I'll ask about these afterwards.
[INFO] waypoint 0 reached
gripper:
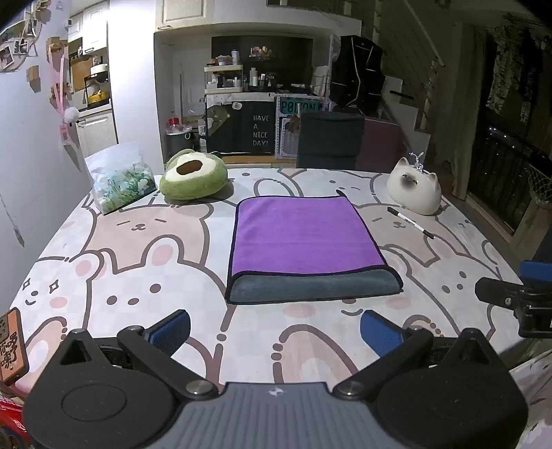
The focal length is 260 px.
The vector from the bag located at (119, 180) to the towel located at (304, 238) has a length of 49.5 cm.
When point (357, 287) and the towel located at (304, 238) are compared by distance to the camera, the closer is point (357, 287).
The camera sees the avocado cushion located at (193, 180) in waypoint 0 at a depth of 56.2 cm.
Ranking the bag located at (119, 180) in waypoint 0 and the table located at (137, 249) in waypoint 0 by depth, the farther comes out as the bag.
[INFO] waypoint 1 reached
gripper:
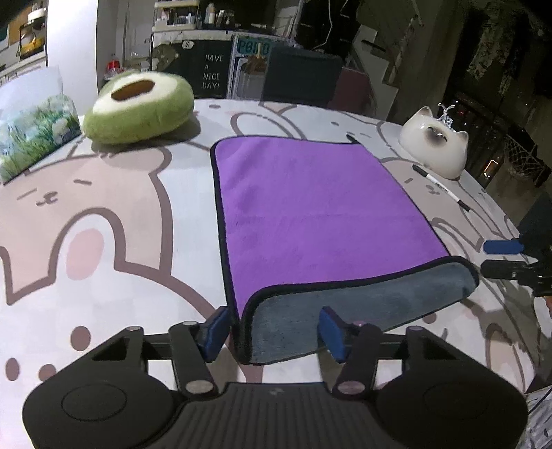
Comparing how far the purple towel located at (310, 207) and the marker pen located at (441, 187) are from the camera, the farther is the marker pen.
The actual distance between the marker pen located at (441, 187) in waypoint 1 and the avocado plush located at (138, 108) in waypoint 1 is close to 53.8 cm.
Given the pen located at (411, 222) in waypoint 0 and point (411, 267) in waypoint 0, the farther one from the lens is the pen located at (411, 222) in waypoint 0.
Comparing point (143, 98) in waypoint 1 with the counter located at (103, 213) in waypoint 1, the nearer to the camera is the counter located at (103, 213) in waypoint 1.
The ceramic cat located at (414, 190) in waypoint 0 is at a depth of 60.5 cm.
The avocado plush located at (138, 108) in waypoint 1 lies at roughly 26.4 cm from the camera.
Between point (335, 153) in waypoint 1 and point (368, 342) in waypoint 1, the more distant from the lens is point (335, 153) in waypoint 1.
